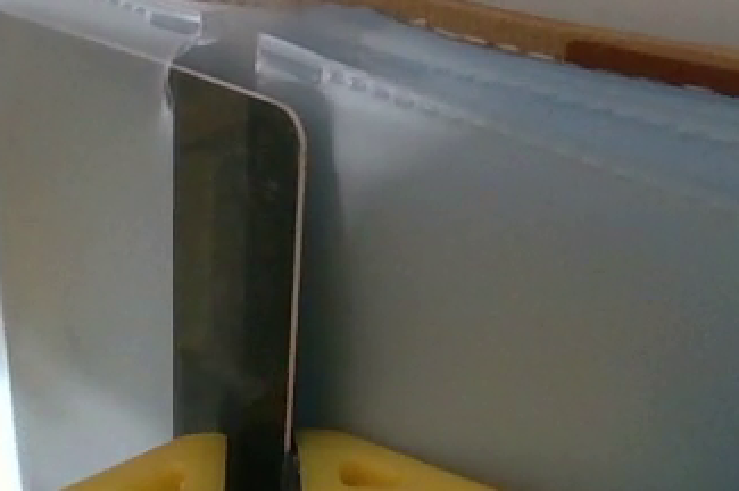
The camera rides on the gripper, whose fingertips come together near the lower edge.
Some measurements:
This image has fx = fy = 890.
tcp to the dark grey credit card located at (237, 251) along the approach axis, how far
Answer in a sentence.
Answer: The approach-axis offset between the TCP and the dark grey credit card located at (237, 251) is 0.5 centimeters.
